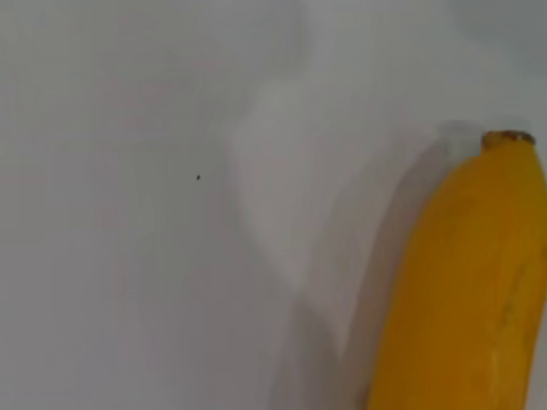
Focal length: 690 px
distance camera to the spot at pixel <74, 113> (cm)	25.9
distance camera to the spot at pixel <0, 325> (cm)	24.7
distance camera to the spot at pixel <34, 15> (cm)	26.0
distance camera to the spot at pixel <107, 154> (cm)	26.0
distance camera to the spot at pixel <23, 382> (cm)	24.7
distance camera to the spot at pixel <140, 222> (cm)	26.0
